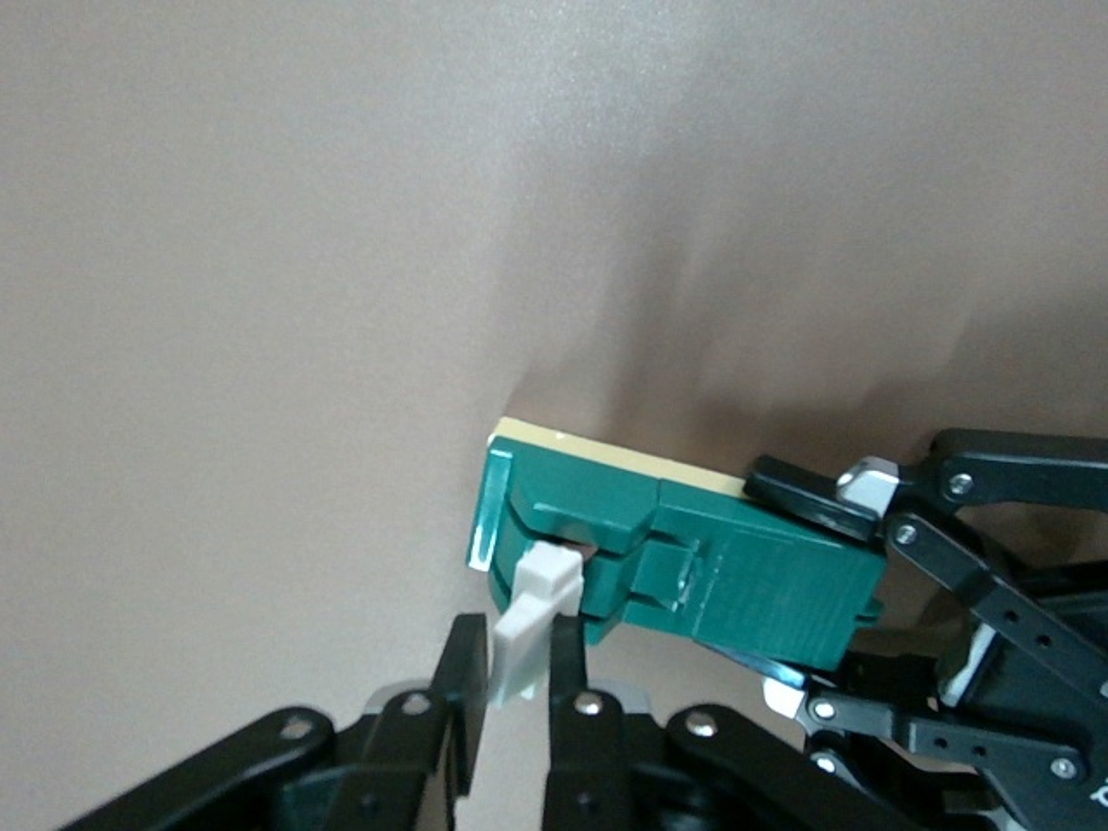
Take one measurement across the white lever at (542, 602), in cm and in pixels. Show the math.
Actual span ≈ 3.8 cm
Endpoints: (505, 702), (563, 546)
Apparent span = √((563 - 505)² + (702 - 546)²) = 166 px
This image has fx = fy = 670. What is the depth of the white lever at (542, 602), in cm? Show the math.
Distance = focal length × actual span / apparent span = 670 × 3.8 / 166 = 15.3 cm
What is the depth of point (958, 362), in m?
0.194
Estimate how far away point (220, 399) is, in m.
0.227
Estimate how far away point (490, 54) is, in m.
0.182
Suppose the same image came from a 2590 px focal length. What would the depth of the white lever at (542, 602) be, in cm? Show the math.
Distance = focal length × actual span / apparent span = 2590 × 3.8 / 166 = 59.3 cm
